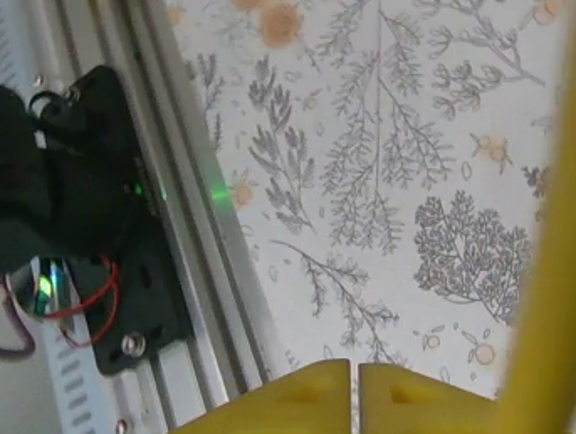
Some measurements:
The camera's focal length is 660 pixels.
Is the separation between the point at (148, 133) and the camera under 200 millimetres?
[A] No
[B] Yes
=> [A] No
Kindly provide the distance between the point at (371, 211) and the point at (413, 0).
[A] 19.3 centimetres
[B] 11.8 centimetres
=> [B] 11.8 centimetres
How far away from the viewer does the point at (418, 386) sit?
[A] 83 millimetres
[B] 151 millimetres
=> [A] 83 millimetres
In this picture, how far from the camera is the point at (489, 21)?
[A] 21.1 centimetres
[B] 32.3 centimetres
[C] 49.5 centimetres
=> [B] 32.3 centimetres
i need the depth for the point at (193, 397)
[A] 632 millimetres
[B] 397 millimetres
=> [B] 397 millimetres
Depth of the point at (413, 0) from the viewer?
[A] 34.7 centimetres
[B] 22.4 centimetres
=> [A] 34.7 centimetres
